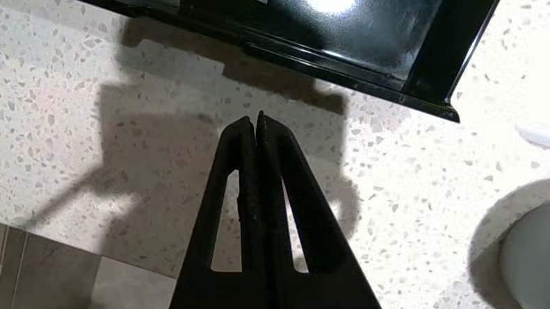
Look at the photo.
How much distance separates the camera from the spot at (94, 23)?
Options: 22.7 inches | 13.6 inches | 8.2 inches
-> 8.2 inches
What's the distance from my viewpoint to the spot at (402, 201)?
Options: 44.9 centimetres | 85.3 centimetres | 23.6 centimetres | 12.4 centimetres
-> 23.6 centimetres
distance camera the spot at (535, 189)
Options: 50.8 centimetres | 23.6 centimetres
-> 23.6 centimetres
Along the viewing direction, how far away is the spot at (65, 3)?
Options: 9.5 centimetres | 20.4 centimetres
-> 20.4 centimetres
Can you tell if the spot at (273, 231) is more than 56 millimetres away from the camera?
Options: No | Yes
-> Yes
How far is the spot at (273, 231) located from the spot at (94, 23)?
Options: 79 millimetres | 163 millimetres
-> 163 millimetres
